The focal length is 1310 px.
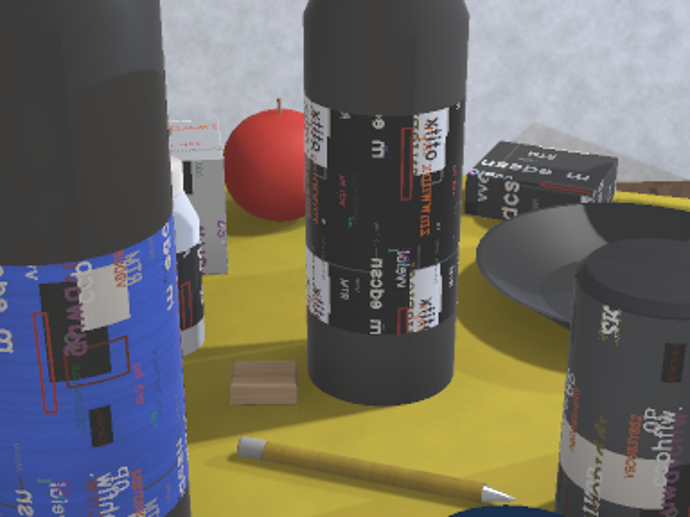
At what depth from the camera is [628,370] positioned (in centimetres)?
49.2

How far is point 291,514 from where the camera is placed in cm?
56.5

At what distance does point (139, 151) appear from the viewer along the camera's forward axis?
0.44 metres

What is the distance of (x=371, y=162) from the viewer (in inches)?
23.35

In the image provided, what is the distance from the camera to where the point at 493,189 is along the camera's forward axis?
851 millimetres

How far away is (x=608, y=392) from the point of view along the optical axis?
50.1cm

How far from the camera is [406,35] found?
22.40 inches

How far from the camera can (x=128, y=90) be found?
424 mm
